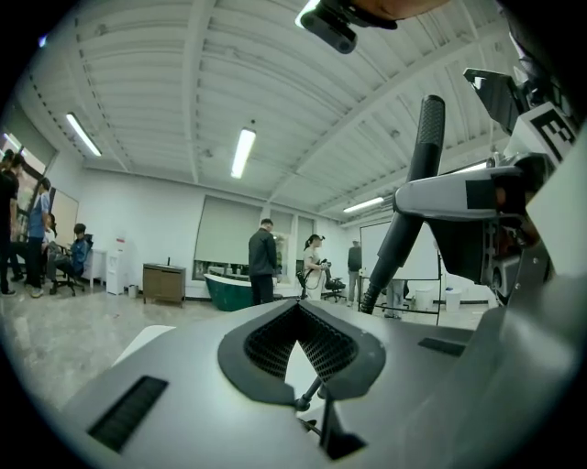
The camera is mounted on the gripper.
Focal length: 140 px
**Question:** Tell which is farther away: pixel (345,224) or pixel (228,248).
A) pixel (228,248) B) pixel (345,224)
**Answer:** B

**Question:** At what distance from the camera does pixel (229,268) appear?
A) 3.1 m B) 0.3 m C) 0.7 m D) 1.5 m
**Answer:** A

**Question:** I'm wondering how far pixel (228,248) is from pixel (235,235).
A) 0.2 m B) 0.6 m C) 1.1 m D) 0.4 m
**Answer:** D

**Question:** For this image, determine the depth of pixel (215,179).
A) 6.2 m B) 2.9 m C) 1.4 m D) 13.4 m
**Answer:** B

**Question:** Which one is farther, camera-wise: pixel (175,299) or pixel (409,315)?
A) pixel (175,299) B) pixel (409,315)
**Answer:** B

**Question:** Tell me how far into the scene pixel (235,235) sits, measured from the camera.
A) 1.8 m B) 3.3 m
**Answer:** B

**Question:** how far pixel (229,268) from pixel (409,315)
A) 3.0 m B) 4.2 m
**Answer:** B

